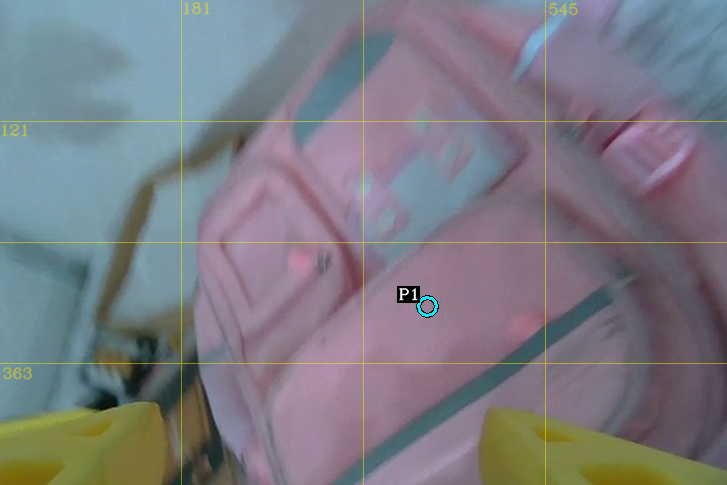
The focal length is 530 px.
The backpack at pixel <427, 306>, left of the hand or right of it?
To line up with the backpack at pixel <427, 306>, the gripper must shift right.
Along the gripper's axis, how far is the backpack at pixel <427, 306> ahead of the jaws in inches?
The approach depth from the fingertips to the backpack at pixel <427, 306> is about 7 inches.
